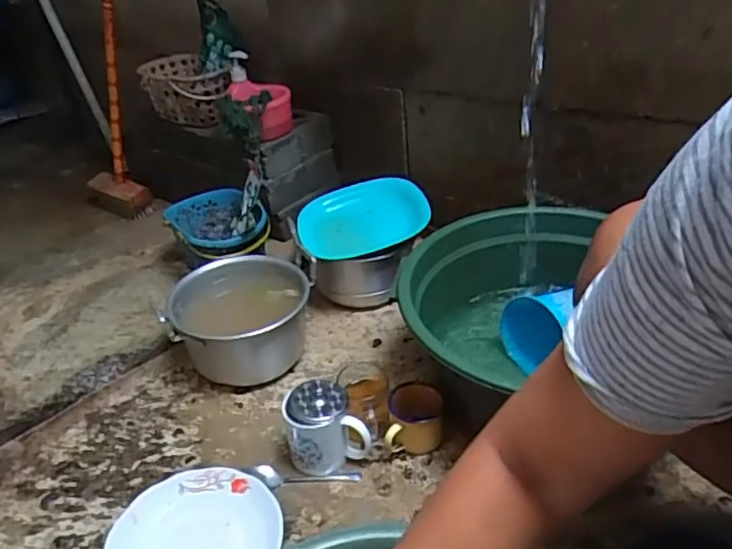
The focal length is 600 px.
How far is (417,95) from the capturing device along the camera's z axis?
1058 millimetres

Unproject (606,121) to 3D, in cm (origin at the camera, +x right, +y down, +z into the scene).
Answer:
(35.1, -22.3, 87.7)

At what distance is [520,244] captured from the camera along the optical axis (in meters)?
0.953

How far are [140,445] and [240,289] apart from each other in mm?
279

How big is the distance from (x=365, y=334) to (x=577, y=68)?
20.76 inches

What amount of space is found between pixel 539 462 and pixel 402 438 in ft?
1.332

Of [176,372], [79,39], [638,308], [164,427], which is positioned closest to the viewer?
[638,308]

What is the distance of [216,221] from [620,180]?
29.03 inches

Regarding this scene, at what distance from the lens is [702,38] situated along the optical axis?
749mm

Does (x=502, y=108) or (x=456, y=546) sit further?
(x=502, y=108)

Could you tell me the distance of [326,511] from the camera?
2.435ft

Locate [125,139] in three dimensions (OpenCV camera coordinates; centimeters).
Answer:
(-55.3, -31.0, 137.9)

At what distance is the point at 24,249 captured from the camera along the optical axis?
1.288 meters

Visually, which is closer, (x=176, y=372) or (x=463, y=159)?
(x=176, y=372)

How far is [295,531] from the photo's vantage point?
0.725 meters

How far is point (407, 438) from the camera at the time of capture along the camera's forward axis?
78.7 centimetres

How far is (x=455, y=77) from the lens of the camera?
99.7cm

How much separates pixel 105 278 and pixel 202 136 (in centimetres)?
36.0

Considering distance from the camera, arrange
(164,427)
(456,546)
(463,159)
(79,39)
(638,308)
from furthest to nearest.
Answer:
(79,39), (463,159), (164,427), (456,546), (638,308)

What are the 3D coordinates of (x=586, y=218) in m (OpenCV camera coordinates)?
(0.346, -0.087, 0.940)

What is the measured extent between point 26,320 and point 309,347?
520 millimetres

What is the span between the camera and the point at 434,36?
0.959 meters

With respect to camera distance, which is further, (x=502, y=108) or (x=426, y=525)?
(x=502, y=108)
